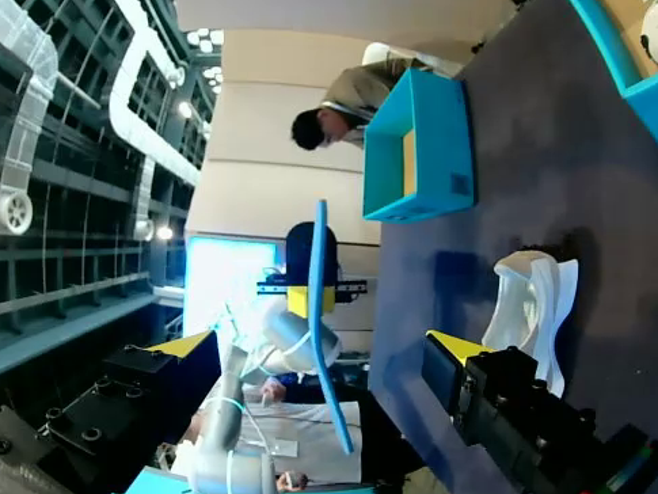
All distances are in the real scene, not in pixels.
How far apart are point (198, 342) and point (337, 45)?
2346 millimetres

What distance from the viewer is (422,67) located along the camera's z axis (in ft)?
4.156

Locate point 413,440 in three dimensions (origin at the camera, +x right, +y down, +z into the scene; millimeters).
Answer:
(238, 548, 647)

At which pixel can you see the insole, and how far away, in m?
[316,311], 0.224 m

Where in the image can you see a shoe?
(532, 306)

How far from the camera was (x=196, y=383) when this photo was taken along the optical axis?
0.092 m

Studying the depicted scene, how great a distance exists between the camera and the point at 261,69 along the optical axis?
2.098m

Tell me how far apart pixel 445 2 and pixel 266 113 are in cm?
174.9

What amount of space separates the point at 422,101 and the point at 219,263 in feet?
5.672

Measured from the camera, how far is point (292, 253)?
367 mm

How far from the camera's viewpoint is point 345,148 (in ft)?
7.867

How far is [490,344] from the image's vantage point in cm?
32.3

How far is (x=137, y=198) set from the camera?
15.455 ft

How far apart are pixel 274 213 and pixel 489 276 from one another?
1844 millimetres

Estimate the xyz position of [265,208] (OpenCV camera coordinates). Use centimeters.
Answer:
(-48.9, -29.5, 214.4)

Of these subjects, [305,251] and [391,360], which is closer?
[305,251]

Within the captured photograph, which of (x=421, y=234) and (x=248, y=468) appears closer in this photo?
(x=248, y=468)

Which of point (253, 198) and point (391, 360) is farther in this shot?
point (253, 198)

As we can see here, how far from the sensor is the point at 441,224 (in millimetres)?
660
